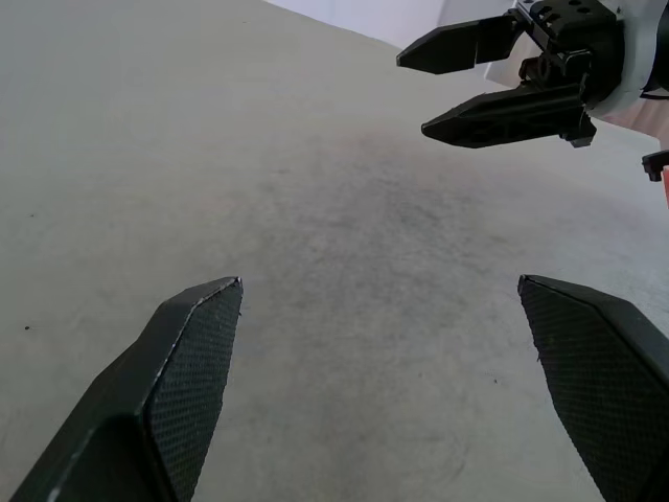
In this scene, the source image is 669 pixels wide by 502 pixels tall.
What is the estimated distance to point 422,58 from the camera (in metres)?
0.25

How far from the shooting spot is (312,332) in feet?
0.55

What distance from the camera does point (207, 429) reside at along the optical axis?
0.08m

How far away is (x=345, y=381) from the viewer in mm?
153

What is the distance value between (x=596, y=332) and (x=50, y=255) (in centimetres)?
19.9

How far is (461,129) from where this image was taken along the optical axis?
0.20 metres

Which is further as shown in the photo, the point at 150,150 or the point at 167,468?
the point at 150,150

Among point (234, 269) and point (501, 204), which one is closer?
point (234, 269)

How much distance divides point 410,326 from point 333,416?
55 mm

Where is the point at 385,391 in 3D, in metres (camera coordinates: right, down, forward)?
(0.019, 0.051, 0.152)

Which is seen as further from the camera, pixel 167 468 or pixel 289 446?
pixel 289 446

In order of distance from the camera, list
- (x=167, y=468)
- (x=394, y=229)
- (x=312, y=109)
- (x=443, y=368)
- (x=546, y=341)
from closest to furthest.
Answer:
(x=167, y=468), (x=546, y=341), (x=443, y=368), (x=394, y=229), (x=312, y=109)

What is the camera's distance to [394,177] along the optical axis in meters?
0.27

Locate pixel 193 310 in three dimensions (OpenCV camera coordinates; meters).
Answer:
(-0.026, 0.010, 0.075)

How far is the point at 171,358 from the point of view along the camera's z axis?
0.210ft

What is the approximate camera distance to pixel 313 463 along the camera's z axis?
12.8 centimetres

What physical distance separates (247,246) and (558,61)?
0.18m

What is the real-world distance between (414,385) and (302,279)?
6.8cm

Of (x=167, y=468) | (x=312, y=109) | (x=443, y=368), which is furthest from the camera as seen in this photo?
(x=312, y=109)

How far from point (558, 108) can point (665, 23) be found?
0.06 meters

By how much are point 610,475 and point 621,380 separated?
0.62 inches

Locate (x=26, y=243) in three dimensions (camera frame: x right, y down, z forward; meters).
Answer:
(-0.136, -0.005, 0.178)

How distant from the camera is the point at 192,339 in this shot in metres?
0.07
